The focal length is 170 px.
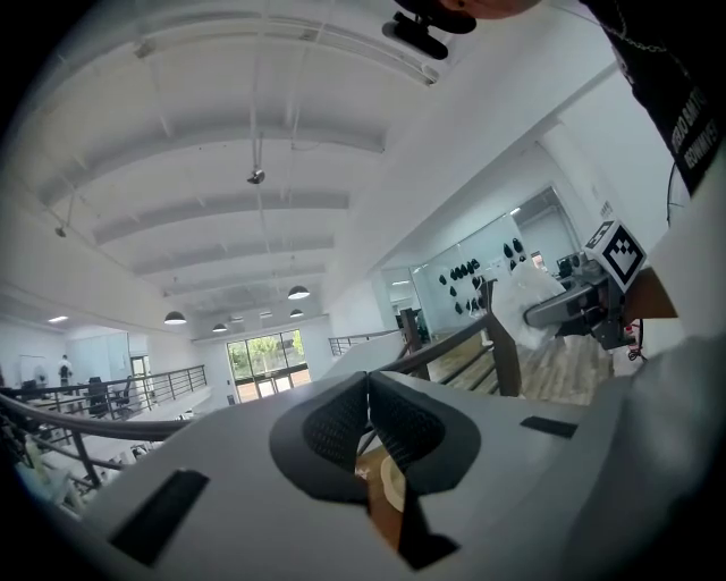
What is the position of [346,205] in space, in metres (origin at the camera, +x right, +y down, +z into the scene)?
(-0.357, -1.738, 3.365)

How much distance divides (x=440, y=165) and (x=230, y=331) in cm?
808.9

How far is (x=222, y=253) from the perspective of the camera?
338.0cm

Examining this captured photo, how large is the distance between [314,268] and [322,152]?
3877 millimetres

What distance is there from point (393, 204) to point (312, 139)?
4.480 feet

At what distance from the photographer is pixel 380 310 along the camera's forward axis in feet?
11.75

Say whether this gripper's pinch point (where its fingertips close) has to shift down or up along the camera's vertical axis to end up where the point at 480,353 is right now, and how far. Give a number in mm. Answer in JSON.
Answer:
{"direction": "down", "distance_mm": 404}

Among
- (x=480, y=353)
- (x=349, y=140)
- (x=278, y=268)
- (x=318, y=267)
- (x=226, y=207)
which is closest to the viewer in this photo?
(x=480, y=353)

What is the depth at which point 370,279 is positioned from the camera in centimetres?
369.9

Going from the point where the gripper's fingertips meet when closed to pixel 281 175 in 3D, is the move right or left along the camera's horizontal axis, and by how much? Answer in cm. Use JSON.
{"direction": "left", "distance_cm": 130.4}

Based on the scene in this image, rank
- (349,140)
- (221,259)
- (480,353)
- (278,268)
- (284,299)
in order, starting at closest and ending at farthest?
(480,353)
(349,140)
(221,259)
(278,268)
(284,299)

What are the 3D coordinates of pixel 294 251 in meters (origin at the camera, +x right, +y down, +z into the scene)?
(-1.778, -0.971, 4.175)

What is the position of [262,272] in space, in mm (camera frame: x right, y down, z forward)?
(-3124, -502, 4854)

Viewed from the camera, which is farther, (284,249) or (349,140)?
(284,249)

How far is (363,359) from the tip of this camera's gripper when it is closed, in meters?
2.13

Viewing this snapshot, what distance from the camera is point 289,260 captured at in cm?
472.8

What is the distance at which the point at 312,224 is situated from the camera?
375.0cm

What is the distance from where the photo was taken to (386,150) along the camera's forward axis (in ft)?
6.79

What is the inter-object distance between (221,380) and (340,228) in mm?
7902

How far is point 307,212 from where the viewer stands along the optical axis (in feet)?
10.84

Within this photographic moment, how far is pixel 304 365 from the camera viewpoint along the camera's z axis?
6806 mm

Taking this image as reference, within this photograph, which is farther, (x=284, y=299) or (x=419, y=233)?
(x=284, y=299)

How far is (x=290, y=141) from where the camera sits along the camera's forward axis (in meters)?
1.60

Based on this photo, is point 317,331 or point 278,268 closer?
point 278,268

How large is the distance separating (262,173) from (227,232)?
246.6 cm

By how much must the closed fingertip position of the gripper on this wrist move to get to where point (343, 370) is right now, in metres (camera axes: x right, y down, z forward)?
(-0.251, 0.913, 1.805)

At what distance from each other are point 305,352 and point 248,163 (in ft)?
21.47
